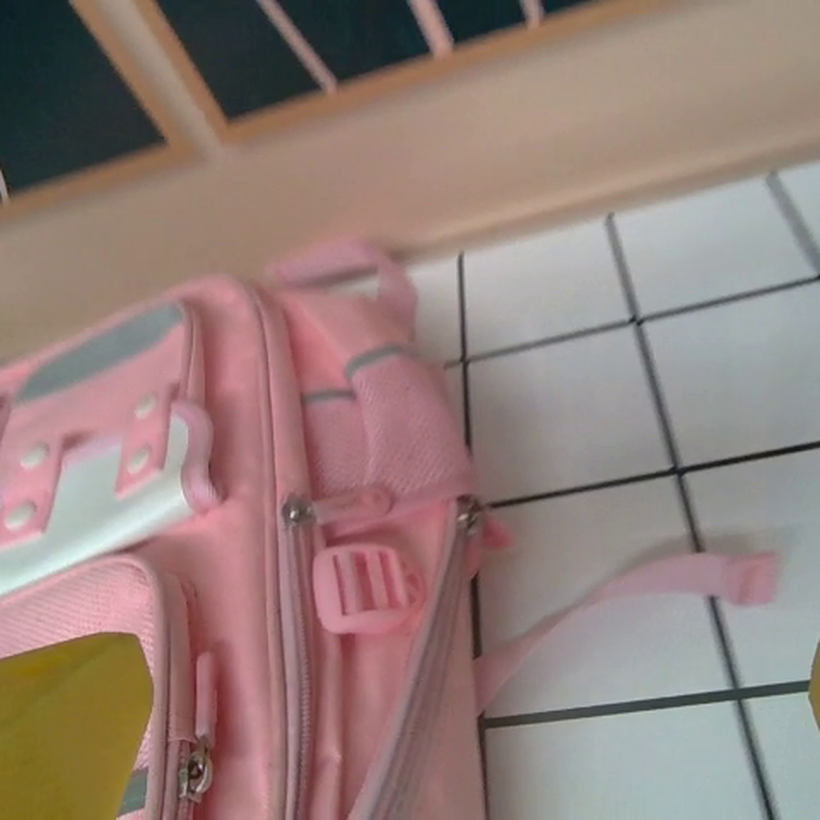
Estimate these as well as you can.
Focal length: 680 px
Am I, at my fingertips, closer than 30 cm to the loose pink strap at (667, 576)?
Yes
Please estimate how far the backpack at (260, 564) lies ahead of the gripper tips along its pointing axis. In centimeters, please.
That'd be 12.5 cm.
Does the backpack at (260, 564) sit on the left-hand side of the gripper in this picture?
Yes
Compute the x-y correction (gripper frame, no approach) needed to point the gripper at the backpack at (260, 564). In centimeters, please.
To center the backpack at (260, 564) on the tool axis, the gripper moves 7.6 cm to the left and 8.3 cm down.
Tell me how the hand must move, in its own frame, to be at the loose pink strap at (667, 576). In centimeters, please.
The gripper should go 8.3 cm to the right, 11.4 cm down and 15.6 cm forward.
